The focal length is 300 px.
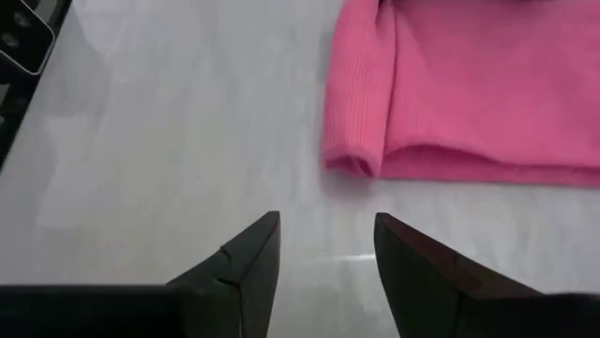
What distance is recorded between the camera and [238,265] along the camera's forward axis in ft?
0.215

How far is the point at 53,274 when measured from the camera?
15.0cm

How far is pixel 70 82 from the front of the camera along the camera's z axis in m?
0.200

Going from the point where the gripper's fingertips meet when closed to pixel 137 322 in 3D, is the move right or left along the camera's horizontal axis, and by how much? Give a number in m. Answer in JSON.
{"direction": "left", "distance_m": 0.030}

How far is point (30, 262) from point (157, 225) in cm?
6.5

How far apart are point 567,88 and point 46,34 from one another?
34.3 cm

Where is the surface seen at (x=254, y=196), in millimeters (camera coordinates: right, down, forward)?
(-26, 15, 167)

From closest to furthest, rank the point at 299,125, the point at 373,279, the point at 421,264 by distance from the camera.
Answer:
the point at 421,264, the point at 373,279, the point at 299,125

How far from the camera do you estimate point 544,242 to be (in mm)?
151

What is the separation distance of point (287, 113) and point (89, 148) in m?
0.121

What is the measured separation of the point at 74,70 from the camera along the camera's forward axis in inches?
8.01

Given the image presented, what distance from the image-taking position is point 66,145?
181 mm

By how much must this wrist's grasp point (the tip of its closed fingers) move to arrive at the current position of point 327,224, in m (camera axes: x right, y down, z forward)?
(0.003, 0.010, 0.050)

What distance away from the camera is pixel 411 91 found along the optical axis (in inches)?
6.98

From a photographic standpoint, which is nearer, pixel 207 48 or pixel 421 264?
pixel 421 264

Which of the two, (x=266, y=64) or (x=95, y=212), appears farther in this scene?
(x=266, y=64)

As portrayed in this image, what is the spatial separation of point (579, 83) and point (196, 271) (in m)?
0.233

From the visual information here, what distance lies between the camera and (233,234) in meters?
0.158

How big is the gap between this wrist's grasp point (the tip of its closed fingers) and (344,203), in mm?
56

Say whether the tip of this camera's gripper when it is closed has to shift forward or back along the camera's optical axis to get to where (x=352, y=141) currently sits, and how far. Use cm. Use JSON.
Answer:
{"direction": "forward", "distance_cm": 4.0}

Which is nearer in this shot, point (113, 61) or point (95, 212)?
point (95, 212)

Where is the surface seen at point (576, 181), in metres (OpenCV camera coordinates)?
(0.150, 0.007, 0.164)

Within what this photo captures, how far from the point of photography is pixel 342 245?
154mm

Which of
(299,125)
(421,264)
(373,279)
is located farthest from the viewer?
(299,125)

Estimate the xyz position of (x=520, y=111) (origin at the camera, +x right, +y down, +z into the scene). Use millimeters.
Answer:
(127, -34, 174)

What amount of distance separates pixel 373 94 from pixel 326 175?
51 mm

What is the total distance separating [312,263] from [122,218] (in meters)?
0.105
